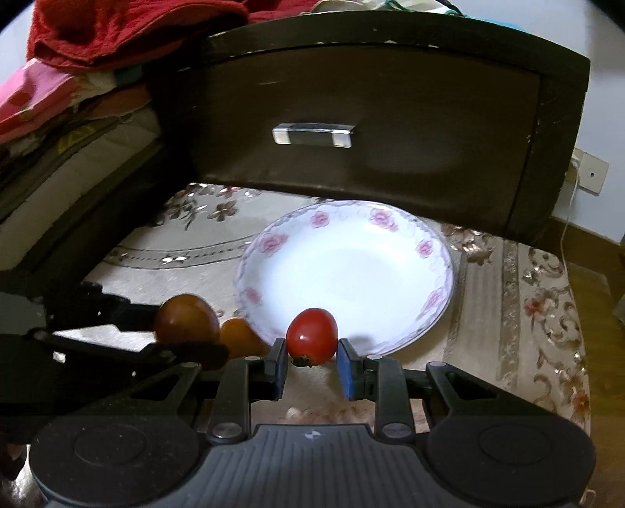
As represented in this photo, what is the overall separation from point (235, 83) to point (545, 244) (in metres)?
0.418

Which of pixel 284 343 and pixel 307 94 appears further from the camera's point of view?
pixel 307 94

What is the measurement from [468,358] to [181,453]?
0.694 feet

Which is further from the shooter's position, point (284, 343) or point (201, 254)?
point (201, 254)

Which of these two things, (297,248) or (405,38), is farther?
(297,248)

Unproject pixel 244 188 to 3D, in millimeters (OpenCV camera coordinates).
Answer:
(-100, -122, 392)

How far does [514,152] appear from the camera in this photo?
0.213 meters

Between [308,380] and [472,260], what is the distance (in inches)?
7.78

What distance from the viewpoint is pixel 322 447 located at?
0.051 meters

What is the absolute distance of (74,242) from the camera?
302 millimetres

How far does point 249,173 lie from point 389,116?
0.213 meters

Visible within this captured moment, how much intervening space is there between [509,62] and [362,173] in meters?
0.205

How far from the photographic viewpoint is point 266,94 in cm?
28.3

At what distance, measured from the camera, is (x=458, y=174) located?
10.23 inches

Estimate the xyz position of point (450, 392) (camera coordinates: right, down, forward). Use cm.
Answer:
(3.7, 3.2, 6.9)

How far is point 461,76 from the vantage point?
0.188m

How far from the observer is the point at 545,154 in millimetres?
194

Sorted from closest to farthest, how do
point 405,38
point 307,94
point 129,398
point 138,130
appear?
1. point 129,398
2. point 405,38
3. point 307,94
4. point 138,130

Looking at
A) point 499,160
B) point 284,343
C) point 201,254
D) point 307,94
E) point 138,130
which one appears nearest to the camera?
point 284,343

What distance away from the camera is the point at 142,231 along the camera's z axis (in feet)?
1.220

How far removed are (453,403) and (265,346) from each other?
177 millimetres

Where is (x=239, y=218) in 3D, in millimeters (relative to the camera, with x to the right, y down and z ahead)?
(-97, -72, 359)

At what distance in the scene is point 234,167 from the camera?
1.267 feet
